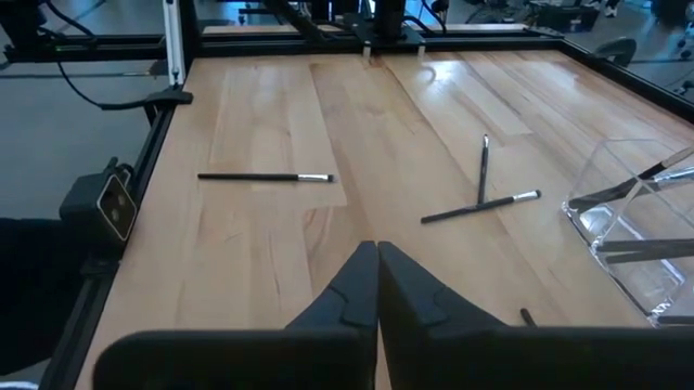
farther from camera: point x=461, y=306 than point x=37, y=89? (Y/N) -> N.
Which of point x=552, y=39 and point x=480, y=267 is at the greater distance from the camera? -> Point x=552, y=39.
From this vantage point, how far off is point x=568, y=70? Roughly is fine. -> 0.64 m.
